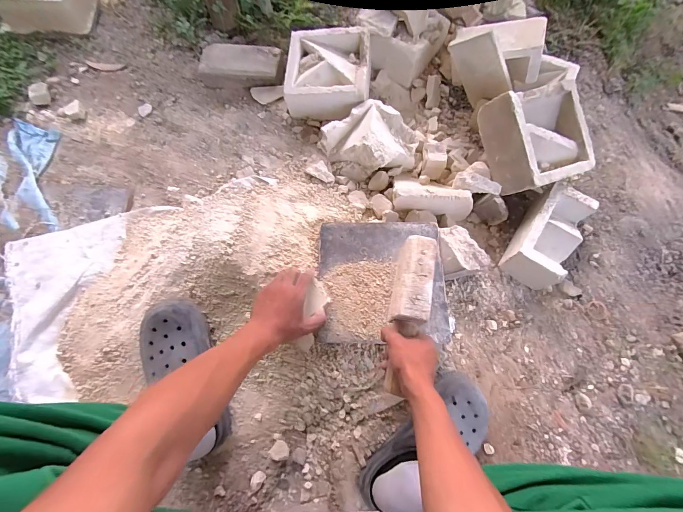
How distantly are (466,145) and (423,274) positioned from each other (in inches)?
18.68

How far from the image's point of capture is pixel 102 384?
617mm

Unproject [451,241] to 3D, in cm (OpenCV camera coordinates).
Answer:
(22.4, -3.0, 68.3)

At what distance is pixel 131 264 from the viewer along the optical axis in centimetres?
69.6

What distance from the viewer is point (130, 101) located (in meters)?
0.896

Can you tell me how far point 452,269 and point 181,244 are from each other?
1.765ft

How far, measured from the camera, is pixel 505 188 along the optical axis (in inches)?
28.25

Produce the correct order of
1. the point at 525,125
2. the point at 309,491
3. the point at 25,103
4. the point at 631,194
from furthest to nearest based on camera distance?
the point at 25,103 → the point at 631,194 → the point at 525,125 → the point at 309,491

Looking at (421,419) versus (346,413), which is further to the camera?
(346,413)

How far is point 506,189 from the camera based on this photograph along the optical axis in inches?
28.22

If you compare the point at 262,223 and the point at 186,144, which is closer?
the point at 262,223

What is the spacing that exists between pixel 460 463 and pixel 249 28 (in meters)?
1.110

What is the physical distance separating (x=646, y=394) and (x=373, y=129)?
0.761 m

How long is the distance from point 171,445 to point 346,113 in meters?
0.747

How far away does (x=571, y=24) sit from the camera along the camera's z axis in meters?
0.961

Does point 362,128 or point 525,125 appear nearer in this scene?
point 525,125

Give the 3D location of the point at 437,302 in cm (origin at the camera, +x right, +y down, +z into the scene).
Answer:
(18.4, 8.9, 63.8)

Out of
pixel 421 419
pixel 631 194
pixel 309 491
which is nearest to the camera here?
pixel 421 419

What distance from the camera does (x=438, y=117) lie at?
2.941 ft

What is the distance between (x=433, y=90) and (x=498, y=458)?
844 mm

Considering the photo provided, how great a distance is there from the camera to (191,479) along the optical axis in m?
0.595

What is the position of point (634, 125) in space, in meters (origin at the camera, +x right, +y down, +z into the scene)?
(0.794, -0.353, 0.904)

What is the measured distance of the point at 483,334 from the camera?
688mm
